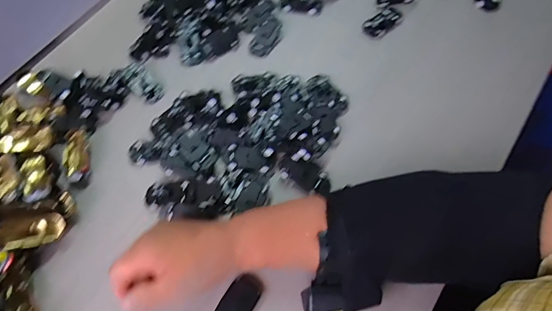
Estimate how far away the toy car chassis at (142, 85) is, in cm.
52.4
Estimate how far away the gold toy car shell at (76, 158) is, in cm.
47.4
